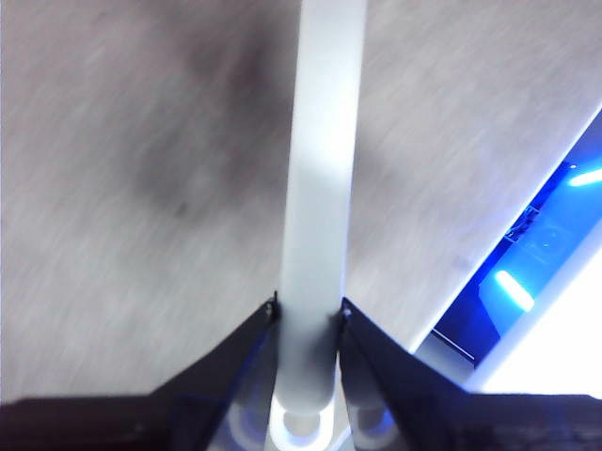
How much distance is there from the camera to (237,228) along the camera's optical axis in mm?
240

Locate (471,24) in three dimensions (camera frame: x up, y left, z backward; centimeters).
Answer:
(9.9, -8.0, -21.0)

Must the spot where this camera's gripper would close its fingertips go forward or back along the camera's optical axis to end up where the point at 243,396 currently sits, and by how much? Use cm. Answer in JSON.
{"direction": "back", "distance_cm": 3.5}

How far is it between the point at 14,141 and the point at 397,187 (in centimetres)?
23.2

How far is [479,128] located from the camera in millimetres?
213

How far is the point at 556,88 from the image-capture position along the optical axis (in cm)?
20.6

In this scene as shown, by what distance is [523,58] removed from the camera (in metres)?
0.207

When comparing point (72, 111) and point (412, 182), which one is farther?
point (72, 111)

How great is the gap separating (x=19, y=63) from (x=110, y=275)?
0.140 m

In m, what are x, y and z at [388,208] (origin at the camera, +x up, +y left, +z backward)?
(0.010, -0.042, -0.224)

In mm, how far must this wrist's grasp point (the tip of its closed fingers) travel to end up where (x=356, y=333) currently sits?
21

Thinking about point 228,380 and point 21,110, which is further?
point 21,110

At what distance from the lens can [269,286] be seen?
0.240m

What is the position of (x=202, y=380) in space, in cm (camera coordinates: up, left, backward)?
(-3.0, 2.1, -8.4)

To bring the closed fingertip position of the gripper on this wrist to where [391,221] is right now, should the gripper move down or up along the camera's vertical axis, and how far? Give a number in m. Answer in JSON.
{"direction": "up", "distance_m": 0.032}

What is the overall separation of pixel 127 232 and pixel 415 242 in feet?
0.542

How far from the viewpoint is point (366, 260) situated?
0.751 ft

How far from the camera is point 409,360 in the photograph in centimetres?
9.1

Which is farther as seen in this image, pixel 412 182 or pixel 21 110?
pixel 21 110

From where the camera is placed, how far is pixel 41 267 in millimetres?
266

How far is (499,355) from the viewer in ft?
0.776

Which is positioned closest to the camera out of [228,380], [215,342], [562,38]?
[228,380]

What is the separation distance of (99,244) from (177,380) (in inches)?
7.87

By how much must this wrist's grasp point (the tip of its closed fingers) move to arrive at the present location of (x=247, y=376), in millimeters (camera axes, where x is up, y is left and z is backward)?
(-2, 14, 32)

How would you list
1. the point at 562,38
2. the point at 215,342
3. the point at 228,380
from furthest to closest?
the point at 215,342 > the point at 562,38 > the point at 228,380

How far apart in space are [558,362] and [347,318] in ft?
0.560

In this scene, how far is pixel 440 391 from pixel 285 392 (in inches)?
2.03
